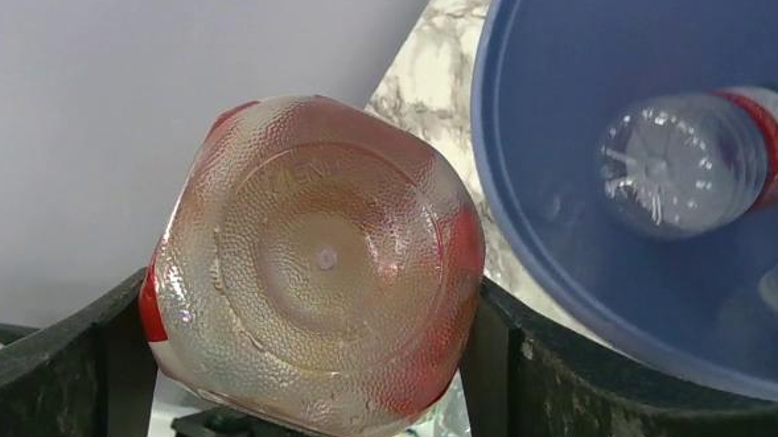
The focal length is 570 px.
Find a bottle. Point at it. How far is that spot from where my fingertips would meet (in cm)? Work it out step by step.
Where the fingertips would meet: pixel (309, 276), depth ≈ 14.9 cm
Bottle: pixel (711, 155), depth ≈ 22.9 cm
Ahead = object depth − fingertip depth = 22.9 − 14.9 = 8.0 cm
Right of the fingertips ≈ 15.8 cm
Down from the fingertips ≈ -3.9 cm
Total distance = √(ahead² + right² + down²) = √(8.0² + 15.8² + (-3.9)²) = 18.1 cm
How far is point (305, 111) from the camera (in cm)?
11.9
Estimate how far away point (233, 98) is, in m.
0.750
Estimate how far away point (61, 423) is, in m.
0.086
